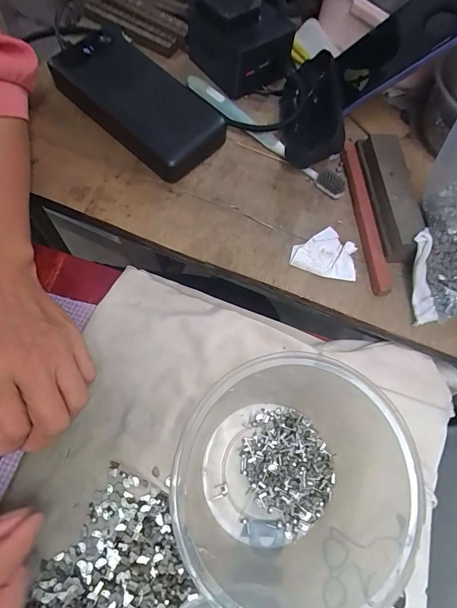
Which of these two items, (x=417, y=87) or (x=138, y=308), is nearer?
(x=138, y=308)

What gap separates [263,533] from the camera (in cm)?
25.1

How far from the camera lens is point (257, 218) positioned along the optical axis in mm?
308

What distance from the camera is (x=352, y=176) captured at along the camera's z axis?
32.6 centimetres

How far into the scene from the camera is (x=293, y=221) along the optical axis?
0.311 m

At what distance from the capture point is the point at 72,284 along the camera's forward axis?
30.9cm

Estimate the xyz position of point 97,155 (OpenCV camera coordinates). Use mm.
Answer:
(-114, -130, 320)

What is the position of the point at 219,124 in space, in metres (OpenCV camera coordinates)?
(-0.008, -0.154, 0.314)

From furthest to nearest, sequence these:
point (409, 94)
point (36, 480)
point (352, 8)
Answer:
1. point (409, 94)
2. point (352, 8)
3. point (36, 480)

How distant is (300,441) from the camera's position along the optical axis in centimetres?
27.2

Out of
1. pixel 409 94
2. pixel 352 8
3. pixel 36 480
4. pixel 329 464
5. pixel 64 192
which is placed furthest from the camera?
pixel 409 94

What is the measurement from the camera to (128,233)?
29.6 cm

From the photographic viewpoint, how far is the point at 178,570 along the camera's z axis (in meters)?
0.229

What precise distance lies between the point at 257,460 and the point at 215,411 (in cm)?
5.1

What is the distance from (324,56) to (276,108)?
2.30 inches

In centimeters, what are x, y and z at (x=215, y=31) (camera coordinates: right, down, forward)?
(-1.1, -23.6, 31.7)

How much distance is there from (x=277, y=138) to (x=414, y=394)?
25.4 centimetres

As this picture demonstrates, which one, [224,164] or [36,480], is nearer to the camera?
[36,480]

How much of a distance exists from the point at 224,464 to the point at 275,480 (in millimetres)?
40

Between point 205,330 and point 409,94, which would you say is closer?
point 205,330

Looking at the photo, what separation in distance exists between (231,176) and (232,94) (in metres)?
0.095

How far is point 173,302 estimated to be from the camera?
11.97 inches

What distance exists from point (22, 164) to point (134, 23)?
0.661 ft
